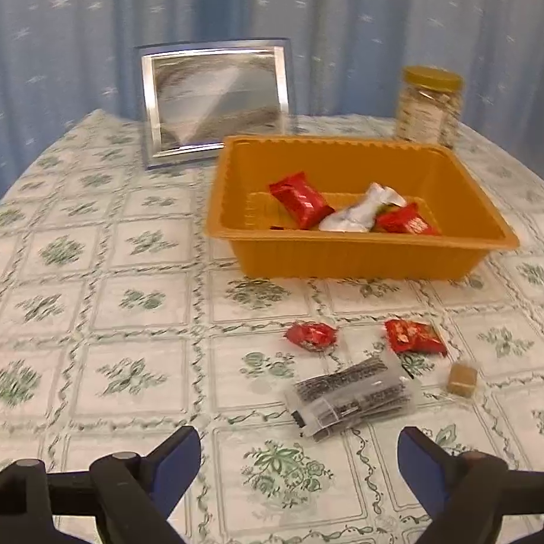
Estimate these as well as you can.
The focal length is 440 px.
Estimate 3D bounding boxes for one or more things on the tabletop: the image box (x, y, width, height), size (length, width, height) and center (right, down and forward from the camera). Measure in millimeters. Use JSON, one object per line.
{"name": "clear plastic packet", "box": [285, 349, 128, 92], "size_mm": [80, 39, 21], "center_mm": [51, 83, 273]}

